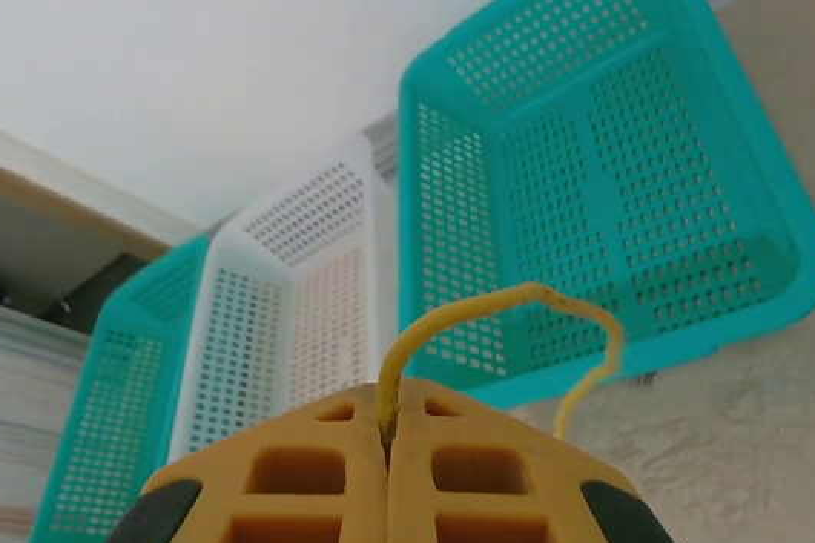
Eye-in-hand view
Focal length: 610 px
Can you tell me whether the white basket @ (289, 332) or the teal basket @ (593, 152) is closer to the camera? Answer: The teal basket
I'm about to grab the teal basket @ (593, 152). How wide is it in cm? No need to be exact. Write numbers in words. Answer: Twenty-six centimetres
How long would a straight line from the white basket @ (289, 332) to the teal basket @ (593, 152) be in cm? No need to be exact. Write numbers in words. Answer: Thirty-nine centimetres
